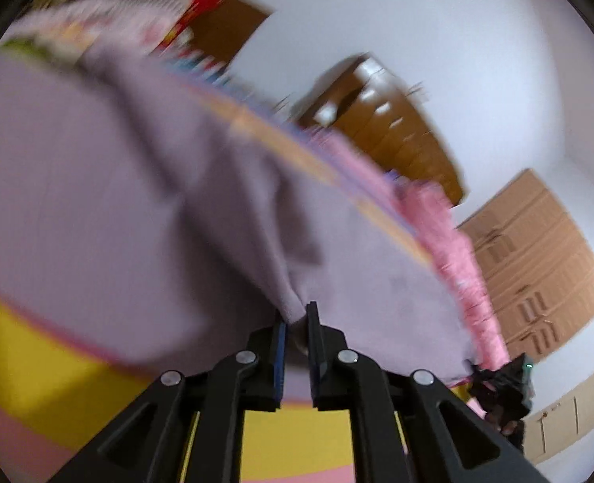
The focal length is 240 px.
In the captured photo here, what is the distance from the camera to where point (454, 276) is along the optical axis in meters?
1.025

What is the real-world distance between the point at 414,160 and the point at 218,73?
1.478m

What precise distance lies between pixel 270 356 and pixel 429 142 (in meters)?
2.046

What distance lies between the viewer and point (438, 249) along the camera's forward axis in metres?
1.101

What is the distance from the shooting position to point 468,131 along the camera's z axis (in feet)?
5.397

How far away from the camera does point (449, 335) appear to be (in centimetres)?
32.9

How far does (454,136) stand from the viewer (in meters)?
1.687

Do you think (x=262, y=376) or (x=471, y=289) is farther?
(x=471, y=289)

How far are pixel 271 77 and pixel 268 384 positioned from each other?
62.31 inches

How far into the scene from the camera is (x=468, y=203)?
2364mm

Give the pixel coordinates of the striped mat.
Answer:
(42,370)

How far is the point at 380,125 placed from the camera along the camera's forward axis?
4.680 ft

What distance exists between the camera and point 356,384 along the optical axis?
0.060 metres

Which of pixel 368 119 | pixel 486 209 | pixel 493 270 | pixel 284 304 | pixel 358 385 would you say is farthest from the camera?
pixel 486 209

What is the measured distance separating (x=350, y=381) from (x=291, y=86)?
160.5 centimetres

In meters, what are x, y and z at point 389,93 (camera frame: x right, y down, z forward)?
(0.596, -0.967, 1.311)

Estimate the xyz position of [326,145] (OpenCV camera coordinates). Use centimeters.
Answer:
(14.8, -48.1, 116.3)

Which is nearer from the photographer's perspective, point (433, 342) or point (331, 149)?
point (433, 342)
